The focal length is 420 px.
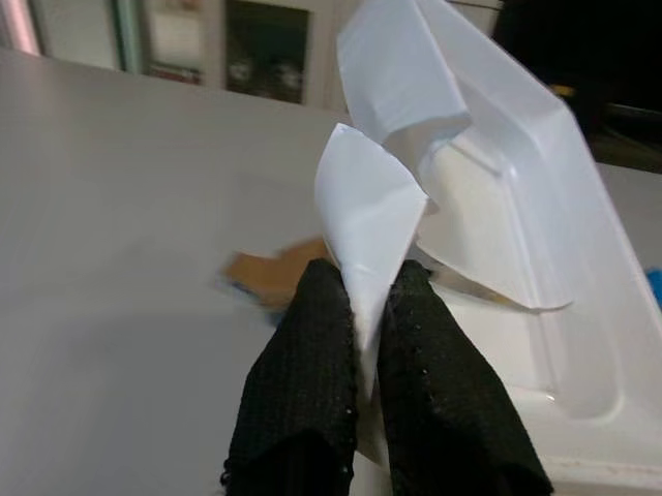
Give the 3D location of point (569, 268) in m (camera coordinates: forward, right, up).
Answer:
(0.187, 0.108, -0.010)

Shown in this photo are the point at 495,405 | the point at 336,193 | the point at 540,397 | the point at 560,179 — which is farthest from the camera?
the point at 560,179

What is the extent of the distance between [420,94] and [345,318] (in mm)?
62

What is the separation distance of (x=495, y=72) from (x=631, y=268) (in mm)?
101

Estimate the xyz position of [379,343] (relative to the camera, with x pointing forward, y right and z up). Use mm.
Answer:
(75, 9, -18)

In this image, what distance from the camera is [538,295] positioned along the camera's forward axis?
0.183m

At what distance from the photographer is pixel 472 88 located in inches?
7.56

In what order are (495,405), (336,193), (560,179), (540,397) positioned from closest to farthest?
(495,405) < (336,193) < (540,397) < (560,179)

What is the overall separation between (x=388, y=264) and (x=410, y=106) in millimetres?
43

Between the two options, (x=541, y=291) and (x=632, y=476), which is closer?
(x=632, y=476)

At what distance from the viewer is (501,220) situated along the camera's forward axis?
20.1 centimetres

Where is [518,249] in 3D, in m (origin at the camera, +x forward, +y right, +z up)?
(0.196, 0.089, -0.002)

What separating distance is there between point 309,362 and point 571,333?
5.88 inches

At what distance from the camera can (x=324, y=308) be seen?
70 mm

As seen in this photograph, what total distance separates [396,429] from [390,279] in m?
0.027

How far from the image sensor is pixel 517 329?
0.167 meters

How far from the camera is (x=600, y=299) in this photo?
172mm

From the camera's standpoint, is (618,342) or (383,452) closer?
(383,452)

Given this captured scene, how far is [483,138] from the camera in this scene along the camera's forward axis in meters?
0.209

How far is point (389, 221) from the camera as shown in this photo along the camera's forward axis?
8.8cm

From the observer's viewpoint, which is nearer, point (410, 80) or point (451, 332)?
point (451, 332)

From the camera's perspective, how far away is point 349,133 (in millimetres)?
100

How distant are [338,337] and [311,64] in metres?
1.061
